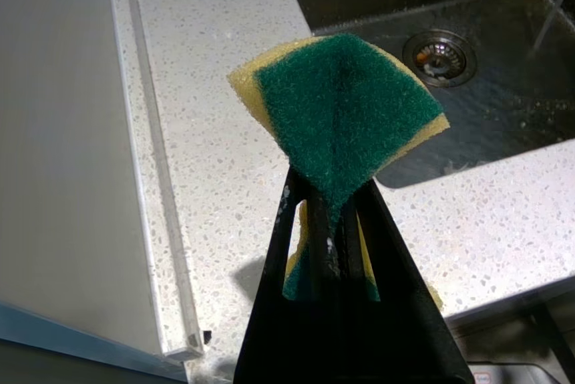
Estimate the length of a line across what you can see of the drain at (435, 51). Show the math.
True span: about 11.1 cm
Endpoints: (419, 34), (464, 82)
Apparent span = sqrt((464 - 419)^2 + (82 - 34)^2) = 66 px
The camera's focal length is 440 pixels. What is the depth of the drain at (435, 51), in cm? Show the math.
Distance = focal length * true span / apparent span = 440 * 11.1 / 66 = 74.0 cm
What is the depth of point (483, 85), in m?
0.674
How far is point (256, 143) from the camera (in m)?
0.357
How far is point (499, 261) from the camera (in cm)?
29.8
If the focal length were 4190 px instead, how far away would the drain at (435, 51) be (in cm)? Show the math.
Distance = focal length * true span / apparent span = 4190 * 11.1 / 66 = 704.7 cm
